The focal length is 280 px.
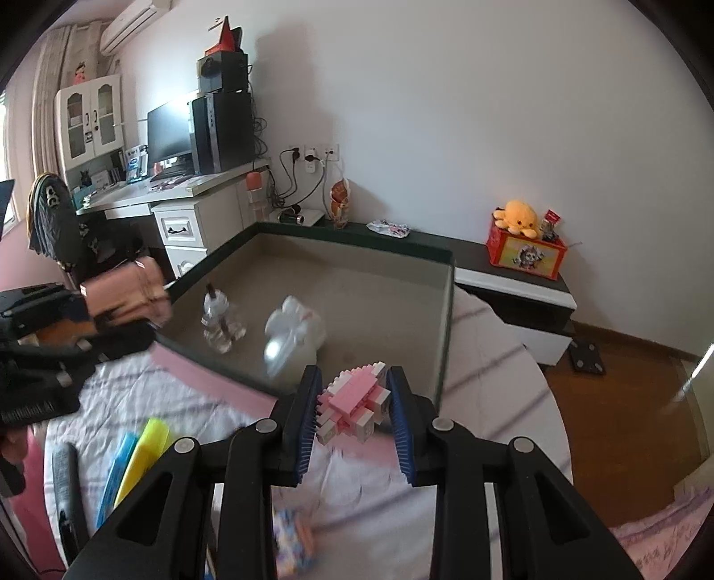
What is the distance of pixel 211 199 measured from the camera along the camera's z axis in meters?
0.918

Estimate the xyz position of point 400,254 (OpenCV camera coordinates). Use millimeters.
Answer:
(59, -62, 328)

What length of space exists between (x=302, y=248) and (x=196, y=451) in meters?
0.329

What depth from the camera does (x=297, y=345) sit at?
0.666ft

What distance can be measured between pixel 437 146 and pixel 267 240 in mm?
955

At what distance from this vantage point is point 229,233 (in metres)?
1.073

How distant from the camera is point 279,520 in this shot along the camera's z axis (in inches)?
4.85

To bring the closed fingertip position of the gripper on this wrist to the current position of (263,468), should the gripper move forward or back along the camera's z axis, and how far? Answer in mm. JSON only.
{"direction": "back", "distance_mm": 70}

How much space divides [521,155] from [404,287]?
103.7 cm

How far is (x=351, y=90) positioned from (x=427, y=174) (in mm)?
504

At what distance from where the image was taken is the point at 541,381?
0.220 meters

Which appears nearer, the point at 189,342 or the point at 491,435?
the point at 491,435

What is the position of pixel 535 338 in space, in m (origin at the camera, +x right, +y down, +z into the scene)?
(0.739, 0.133, 0.926)

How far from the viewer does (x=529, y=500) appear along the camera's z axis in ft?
0.136

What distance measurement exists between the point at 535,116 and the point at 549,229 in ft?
1.652

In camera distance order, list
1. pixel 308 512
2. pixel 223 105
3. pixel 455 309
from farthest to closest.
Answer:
pixel 223 105 > pixel 455 309 > pixel 308 512

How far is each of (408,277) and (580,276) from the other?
134.0 cm

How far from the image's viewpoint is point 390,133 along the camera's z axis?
99.5cm

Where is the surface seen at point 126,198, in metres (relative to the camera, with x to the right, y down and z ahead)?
(-1.137, -0.543, 0.964)

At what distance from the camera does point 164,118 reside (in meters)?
1.008

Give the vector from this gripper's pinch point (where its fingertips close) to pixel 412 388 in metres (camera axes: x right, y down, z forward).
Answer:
(0.050, 0.033, 0.093)

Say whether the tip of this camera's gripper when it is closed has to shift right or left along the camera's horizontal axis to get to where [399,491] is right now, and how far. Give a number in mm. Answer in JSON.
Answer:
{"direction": "right", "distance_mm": 32}

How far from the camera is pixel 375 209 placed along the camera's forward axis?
123.0cm

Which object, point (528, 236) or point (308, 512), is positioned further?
point (528, 236)

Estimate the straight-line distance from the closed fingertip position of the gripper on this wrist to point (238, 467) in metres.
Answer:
0.079

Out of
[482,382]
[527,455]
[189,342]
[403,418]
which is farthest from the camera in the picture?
[189,342]

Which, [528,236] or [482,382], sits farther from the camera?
[528,236]
